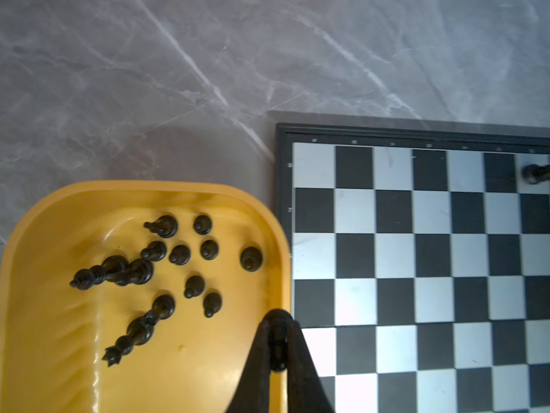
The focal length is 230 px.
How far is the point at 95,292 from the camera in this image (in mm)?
192

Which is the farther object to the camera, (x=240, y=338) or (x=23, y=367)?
(x=240, y=338)

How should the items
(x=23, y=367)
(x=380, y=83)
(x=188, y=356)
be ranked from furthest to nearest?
(x=380, y=83), (x=188, y=356), (x=23, y=367)

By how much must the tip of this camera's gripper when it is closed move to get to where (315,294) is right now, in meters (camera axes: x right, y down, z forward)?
(0.032, 0.018, 0.097)

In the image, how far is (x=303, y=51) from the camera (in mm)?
223

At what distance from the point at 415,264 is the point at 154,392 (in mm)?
242

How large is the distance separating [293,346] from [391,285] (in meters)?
0.15

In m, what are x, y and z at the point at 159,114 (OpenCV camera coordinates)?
(-0.104, -0.077, 0.209)

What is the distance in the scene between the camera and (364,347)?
194mm

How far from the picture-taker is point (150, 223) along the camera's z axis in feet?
0.57

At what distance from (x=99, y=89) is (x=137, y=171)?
3.01 inches

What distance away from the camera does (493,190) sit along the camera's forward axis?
21.0 centimetres

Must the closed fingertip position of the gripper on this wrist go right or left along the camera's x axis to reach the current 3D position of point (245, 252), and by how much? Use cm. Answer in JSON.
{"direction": "left", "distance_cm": 2.7}

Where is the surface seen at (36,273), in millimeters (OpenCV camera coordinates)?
(-148, 39, 148)

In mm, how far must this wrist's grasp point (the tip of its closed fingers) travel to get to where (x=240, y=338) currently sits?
125

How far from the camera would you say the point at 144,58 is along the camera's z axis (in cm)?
21.1

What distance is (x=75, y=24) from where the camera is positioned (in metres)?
0.21

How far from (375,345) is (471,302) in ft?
0.31

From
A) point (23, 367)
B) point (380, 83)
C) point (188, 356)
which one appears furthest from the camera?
point (380, 83)

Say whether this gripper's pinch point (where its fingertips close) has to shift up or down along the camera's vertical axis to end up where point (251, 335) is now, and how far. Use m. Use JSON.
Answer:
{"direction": "down", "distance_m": 0.055}

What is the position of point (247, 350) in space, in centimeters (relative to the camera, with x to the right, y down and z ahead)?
(-2.4, 11.6, 20.2)

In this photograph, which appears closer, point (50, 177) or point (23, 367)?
point (23, 367)

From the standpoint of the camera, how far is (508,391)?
202 mm

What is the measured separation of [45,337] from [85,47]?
219 millimetres

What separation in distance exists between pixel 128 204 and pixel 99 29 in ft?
0.51

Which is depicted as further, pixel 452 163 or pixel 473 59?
pixel 473 59

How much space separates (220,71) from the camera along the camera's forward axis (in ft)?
0.71
